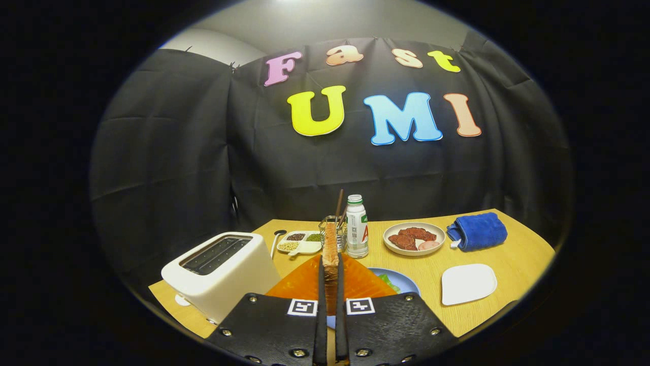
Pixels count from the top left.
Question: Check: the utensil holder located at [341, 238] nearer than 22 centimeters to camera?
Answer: no

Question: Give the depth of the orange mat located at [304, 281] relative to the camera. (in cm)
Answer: 9.2 centimeters

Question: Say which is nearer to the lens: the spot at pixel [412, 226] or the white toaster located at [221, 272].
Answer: the white toaster located at [221, 272]

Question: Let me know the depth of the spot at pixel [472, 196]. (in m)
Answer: 0.633 meters

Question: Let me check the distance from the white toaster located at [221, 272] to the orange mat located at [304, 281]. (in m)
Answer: 0.152 meters

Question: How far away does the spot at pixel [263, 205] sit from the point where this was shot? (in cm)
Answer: 90.5 centimeters

